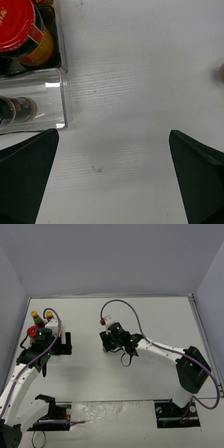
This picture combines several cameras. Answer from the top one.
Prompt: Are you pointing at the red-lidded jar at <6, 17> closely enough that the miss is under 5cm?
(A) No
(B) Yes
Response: (A) No

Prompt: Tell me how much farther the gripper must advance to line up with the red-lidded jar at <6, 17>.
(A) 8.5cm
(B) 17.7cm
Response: (A) 8.5cm

